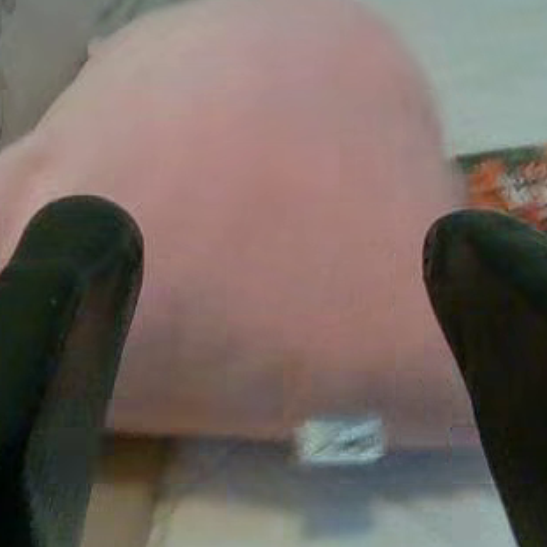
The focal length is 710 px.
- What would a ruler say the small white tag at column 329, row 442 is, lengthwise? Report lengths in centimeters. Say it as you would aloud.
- three centimetres
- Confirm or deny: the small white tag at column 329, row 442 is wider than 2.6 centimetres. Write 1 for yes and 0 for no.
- 0
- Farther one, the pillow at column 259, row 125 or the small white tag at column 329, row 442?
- the pillow
